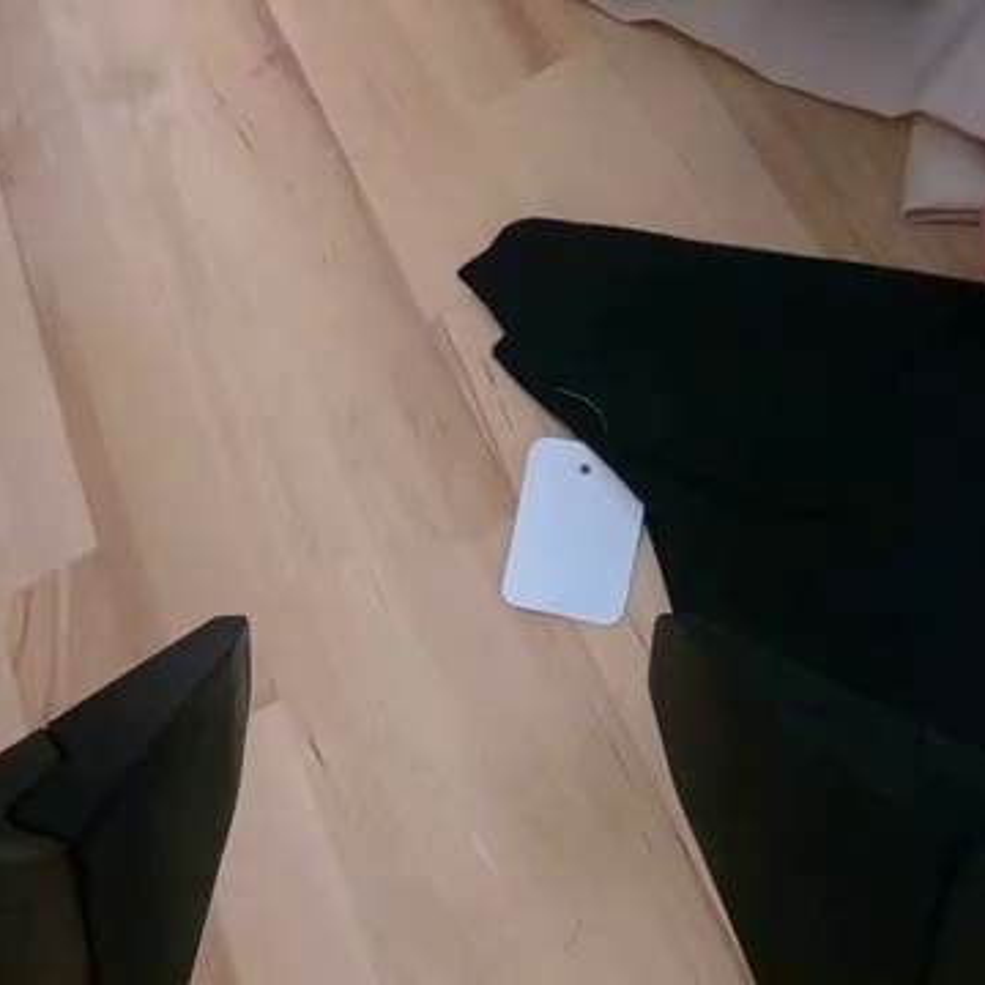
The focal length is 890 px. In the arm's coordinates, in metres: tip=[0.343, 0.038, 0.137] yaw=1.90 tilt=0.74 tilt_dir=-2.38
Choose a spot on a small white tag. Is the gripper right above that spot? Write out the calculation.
Small white tag: pixel (581, 510)
Where the gripper would land: (616, 723)
Gap right in the image ≈ -0.006 m
Gap up in the image ≈ 0.061 m
Image right, in the arm's axes = (cos(yaw), sin(yaw)) = (cos(1.90), sin(1.90)) = (-0.323, 0.946)
Image up, in the arm's axes = (-sin(yaw), cos(yaw)) = (-0.946, -0.323)
Move = gap right × image right + gap up × image up = -0.006 × (-0.323, 0.946) + 0.061 × (-0.946, -0.323) = (-0.056, -0.025) m
Goal = tip + move = (0.343, 0.038) + (-0.056, -0.025) = (0.287, 0.013) m
Length of the move = √((-0.056)² + (-0.025)²) = 0.061 m
Lined up (within 0.02 m)? 0.061 ≥ 0.02, so no
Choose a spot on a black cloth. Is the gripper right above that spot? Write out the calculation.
Black cloth: pixel (939, 463)
Where the gripper would land: (616, 723)
Gap right in the image ≈ 0.087 m
Gap up in the image ≈ 0.064 m
Image right, in the arm's axes = (cos(yaw), sin(yaw)) = (cos(1.90), sin(1.90)) = (-0.323, 0.946)
Image up, in the arm's axes = (-sin(yaw), cos(yaw)) = (-0.946, -0.323)
Move = gap right × image right + gap up × image up = 0.087 × (-0.323, 0.946) + 0.064 × (-0.946, -0.323) = (-0.089, 0.062) m
Goal = tip + move = (0.343, 0.038) + (-0.089, 0.062) = (0.254, 0.100) m
Length of the move = √((-0.089)² + 0.062²) = 0.108 m
Lined up (within 0.02 m)? 0.108 ≥ 0.02, so no
